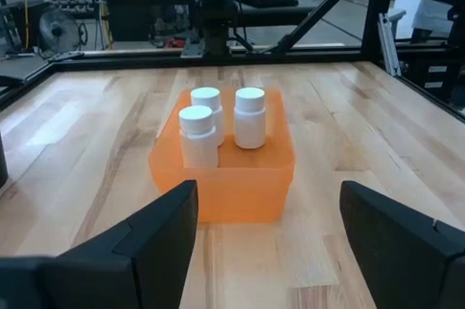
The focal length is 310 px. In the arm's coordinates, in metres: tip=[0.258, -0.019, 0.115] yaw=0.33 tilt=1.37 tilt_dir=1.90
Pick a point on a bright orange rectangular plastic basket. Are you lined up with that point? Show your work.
Bright orange rectangular plastic basket: pixel (243, 187)
Going straight down, the gripper lands: below the picture
Error right in the picture ~ -0.009 m
Error up in the picture ~ 0.125 m
Picture right, in the arm's axes = (cos(yaw), sin(yaw)) = (cos(0.33), sin(0.33)) = (0.946, 0.324)
Picture up, in the arm's axes = (-sin(yaw), cos(yaw)) = (-0.324, 0.946)
Move = error right * picture right + error up * picture up = -0.009 * (0.946, 0.324) + 0.125 * (-0.324, 0.946) = (-0.049, 0.115) m
Target = tip + move = (0.258, -0.019) + (-0.049, 0.115) = (0.209, 0.096) m
Length of the move = sqrt((-0.049)**2 + 0.115**2) = 0.125 m
Lined up (within 0.02 m)? 0.125 >= 0.02, so no
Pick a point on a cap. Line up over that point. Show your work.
Cap: pixel (249, 95)
Going straight down, the gripper lands: below the picture
Error right in the picture ~ -0.001 m
Error up in the picture ~ 0.262 m
Picture right, in the arm's axes = (cos(yaw), sin(yaw)) = (cos(0.33), sin(0.33)) = (0.946, 0.324)
Picture up, in the arm's axes = (-sin(yaw), cos(yaw)) = (-0.324, 0.946)
Move = error right * picture right + error up * picture up = -0.001 * (0.946, 0.324) + 0.262 * (-0.324, 0.946) = (-0.086, 0.248) m
Target = tip + move = (0.258, -0.019) + (-0.086, 0.248) = (0.172, 0.229) m
Length of the move = sqrt((-0.086)**2 + 0.248**2) = 0.262 m
Lined up already (within 0.02 m)? 0.262 >= 0.02, so no
